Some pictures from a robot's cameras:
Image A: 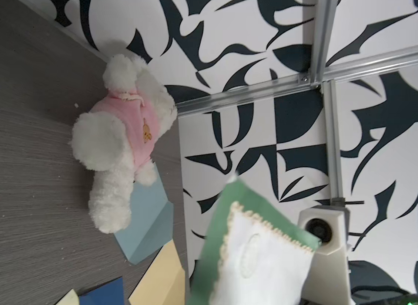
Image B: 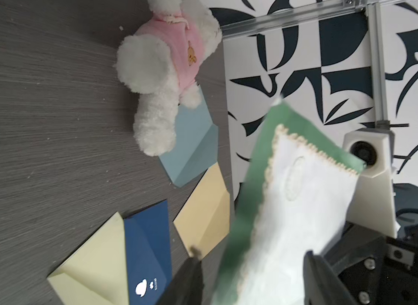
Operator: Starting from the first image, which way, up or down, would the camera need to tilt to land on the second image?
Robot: Down.
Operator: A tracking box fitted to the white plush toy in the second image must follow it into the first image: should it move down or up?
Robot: Down.
